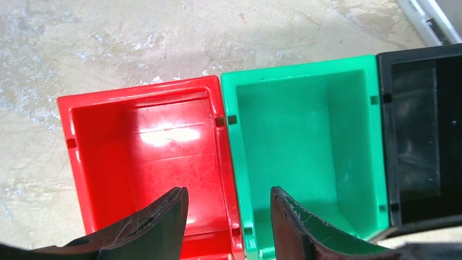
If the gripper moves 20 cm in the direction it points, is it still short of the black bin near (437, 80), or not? No
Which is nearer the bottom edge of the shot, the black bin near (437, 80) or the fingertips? The fingertips
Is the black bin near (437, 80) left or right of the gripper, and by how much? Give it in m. 0.217 to the right
